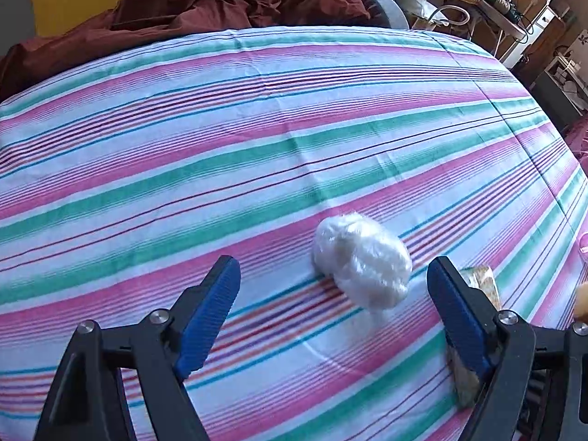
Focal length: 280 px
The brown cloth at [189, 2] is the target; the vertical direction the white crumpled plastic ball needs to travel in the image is up.
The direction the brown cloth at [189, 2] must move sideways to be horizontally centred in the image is right.
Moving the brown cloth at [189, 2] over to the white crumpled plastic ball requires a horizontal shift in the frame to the right.
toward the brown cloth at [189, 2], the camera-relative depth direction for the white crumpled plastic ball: farther
